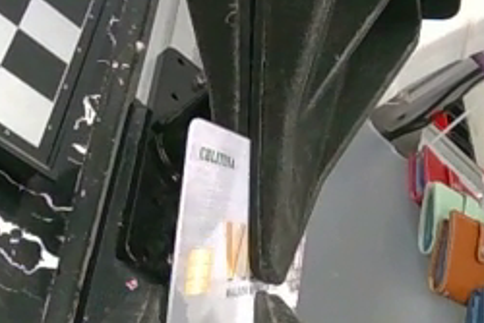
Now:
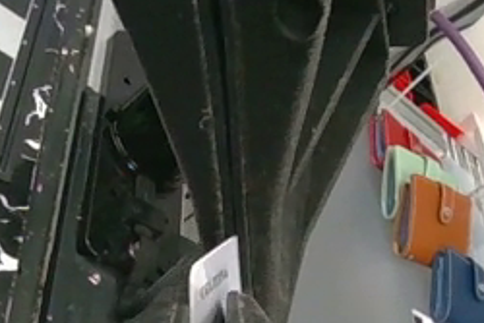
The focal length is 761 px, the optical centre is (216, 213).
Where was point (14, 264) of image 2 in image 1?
[54, 262]
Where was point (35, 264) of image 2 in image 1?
[74, 266]
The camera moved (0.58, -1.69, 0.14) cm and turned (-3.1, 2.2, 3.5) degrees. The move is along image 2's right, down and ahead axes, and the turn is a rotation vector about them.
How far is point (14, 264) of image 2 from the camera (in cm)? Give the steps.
Match in image 1: (54, 262)
Lens distortion: small
Corrected for the turn = (54, 262) rotated by (3.1, -2.2, -3.5) degrees = (26, 232)
Parallax in y = 232 − 264 = -32 px
Pixels from centre = 232 − 213 = 19 px
Depth = (focal length × move down − pixels from centre × move ahead) / parallax = (761 × (-1.69) − 19 × 0.14) / (-32) = (-1286.09 − 2.66) / (-32) = -1288.75 / (-32) = 40.3 cm
